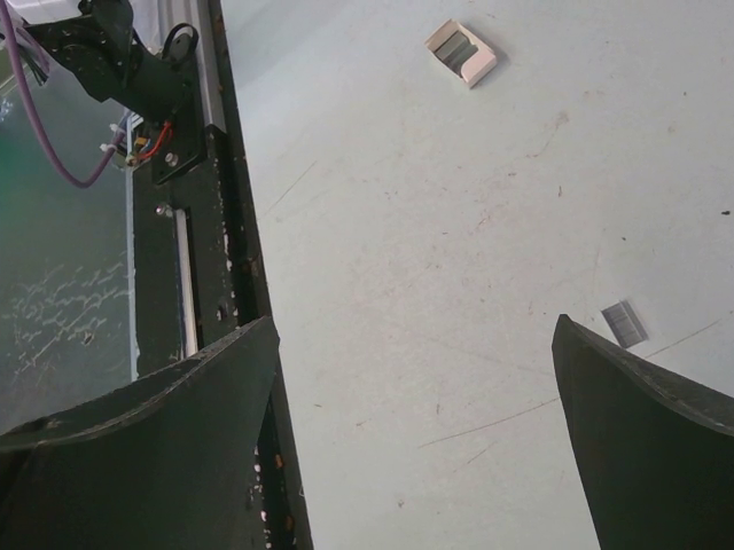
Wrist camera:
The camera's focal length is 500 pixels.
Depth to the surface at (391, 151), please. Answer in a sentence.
That's 40.4 cm.
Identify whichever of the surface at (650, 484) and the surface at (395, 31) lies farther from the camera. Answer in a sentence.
That's the surface at (395, 31).
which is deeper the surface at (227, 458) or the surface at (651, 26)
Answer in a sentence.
My answer is the surface at (651, 26).
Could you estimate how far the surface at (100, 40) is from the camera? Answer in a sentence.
It's roughly 46.3 cm from the lens.
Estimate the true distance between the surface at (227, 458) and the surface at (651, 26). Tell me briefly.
Looks like 37.2 cm.
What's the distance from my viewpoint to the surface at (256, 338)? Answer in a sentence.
The camera is 13.4 cm from the surface at (256, 338).
